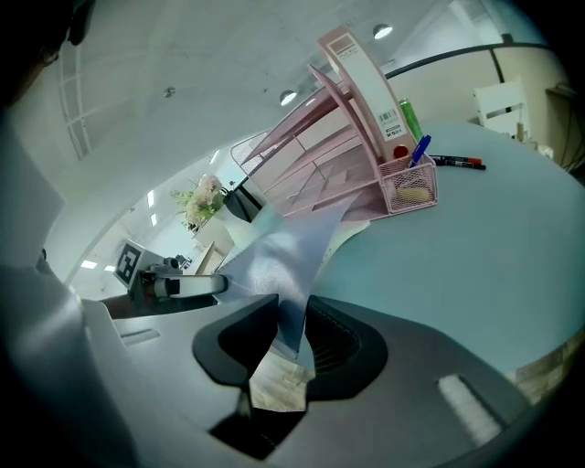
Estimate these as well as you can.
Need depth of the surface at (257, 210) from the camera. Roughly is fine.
About 1076 mm.
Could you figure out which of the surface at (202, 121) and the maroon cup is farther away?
This image doesn't seem to have a maroon cup in it.
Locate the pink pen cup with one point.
(408, 187)
